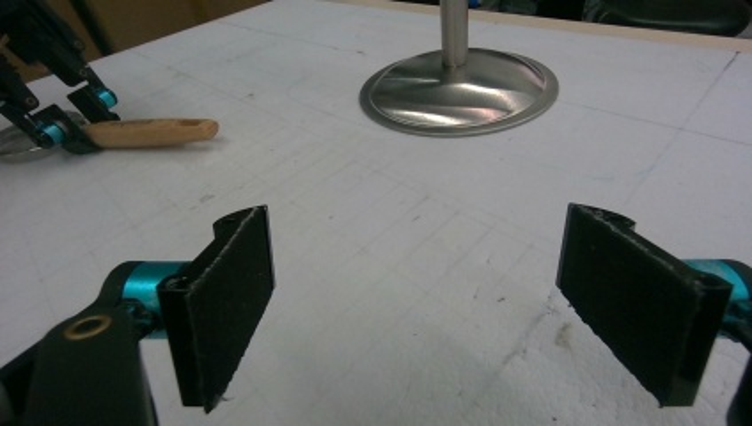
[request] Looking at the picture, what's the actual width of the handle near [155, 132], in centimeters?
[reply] 2.0 cm
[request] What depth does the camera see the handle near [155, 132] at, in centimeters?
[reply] 27.4 cm
